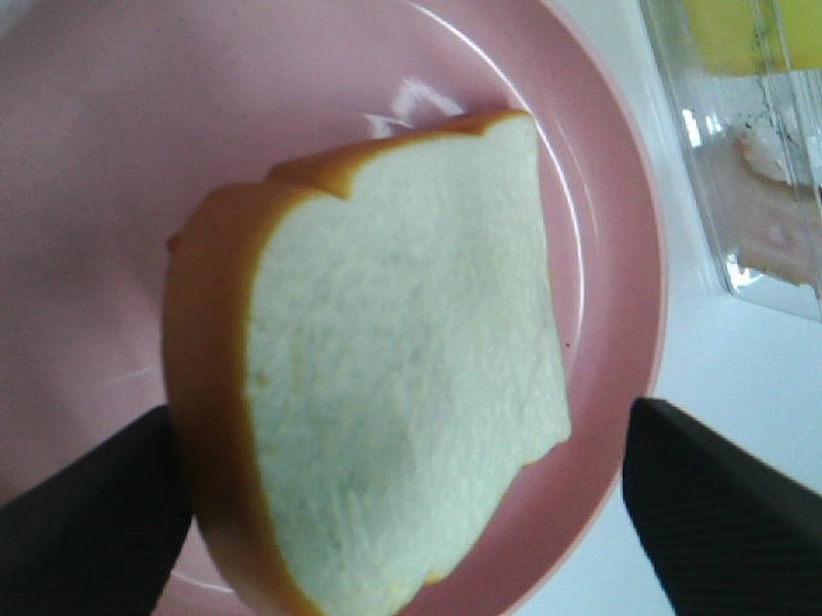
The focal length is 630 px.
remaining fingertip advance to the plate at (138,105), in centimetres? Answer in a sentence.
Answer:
In the gripper's forward direction, the gap from the tips to the plate measures 6.5 cm.
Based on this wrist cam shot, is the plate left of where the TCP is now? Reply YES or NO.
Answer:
YES
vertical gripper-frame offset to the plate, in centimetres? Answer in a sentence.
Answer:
The up/down offset of the plate from the tool axis, in the gripper's frame, is 5.6 cm up.
